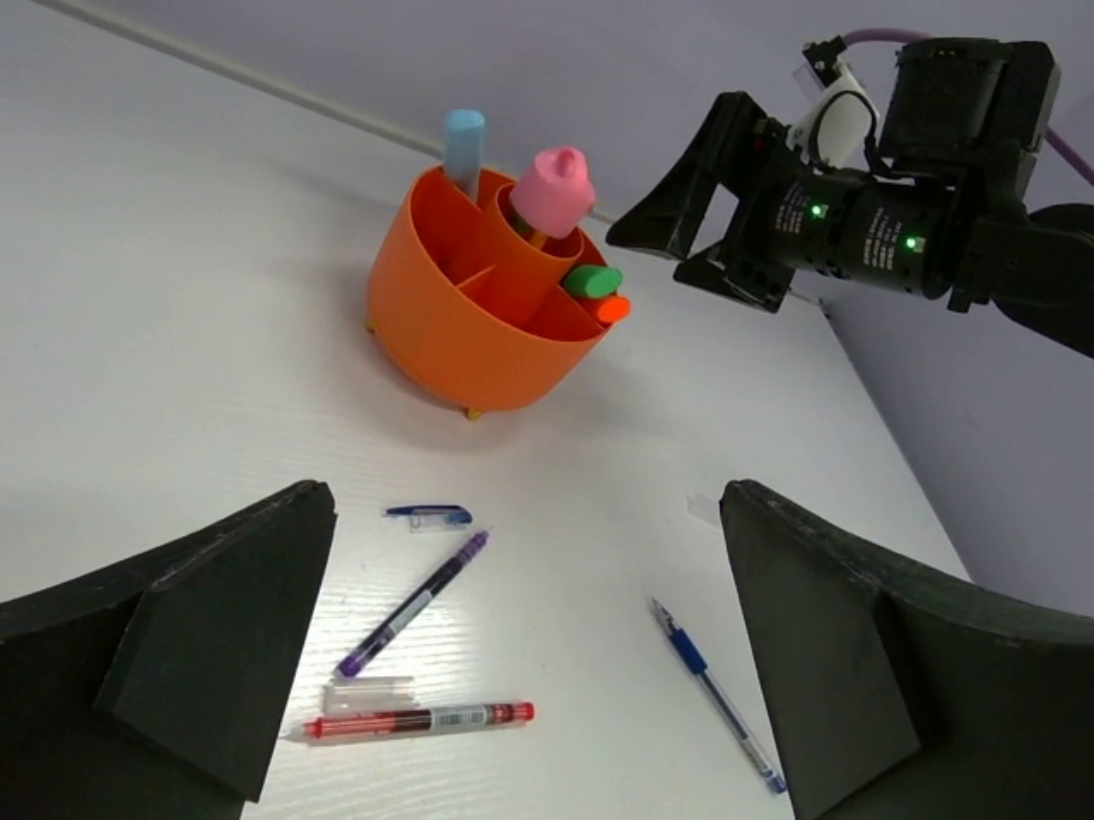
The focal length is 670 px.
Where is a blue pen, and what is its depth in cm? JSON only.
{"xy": [465, 127], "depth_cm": 37.2}
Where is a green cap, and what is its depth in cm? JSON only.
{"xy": [590, 281], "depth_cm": 41.0}
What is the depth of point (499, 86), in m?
0.599
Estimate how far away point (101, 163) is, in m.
0.397
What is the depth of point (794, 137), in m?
0.402
